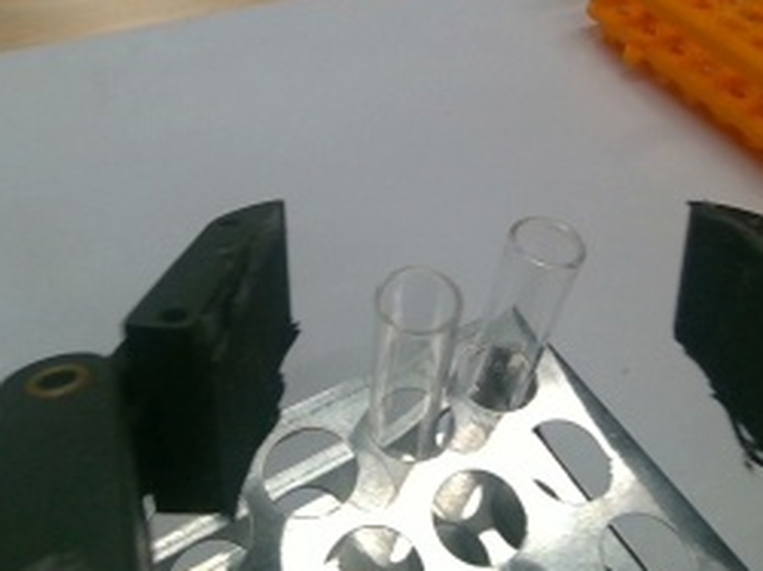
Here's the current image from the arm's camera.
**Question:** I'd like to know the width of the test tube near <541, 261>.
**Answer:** Width-wise, the test tube near <541, 261> comes in at 1.4 centimetres.

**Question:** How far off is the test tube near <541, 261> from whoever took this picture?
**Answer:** The test tube near <541, 261> lies at roughly 12.9 centimetres from the camera.

